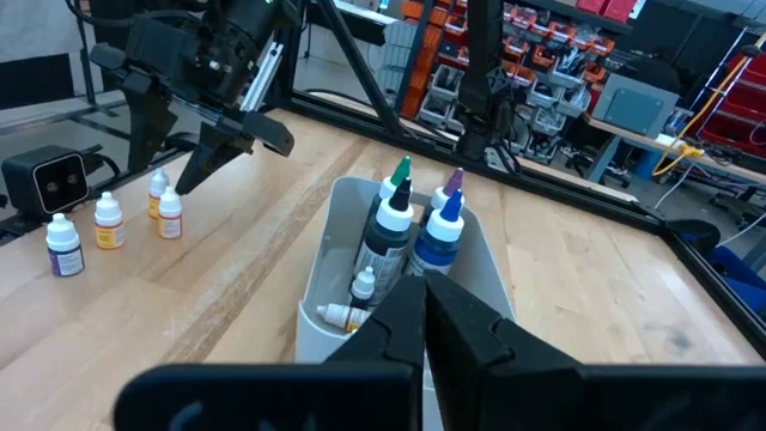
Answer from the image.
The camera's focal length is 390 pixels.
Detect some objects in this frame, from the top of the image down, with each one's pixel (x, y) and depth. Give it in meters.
orange storage bin: [559, 31], 1.913 m
gray storage bin: [401, 34], 2.511 m
orange storage bin: [601, 46], 1.928 m
orange storage bin: [541, 56], 1.982 m
gray storage bin: [393, 56], 2.608 m
orange storage bin: [594, 72], 2.004 m
gray storage bin: [555, 78], 1.974 m
gray storage bin: [534, 98], 2.027 m
gray storage bin: [564, 107], 2.026 m
gray storage bin: [551, 129], 2.070 m
black-capped bottle: [384, 243], 0.301 m
blue-capped bottle: [436, 247], 0.303 m
gray plastic bin: [474, 268], 0.324 m

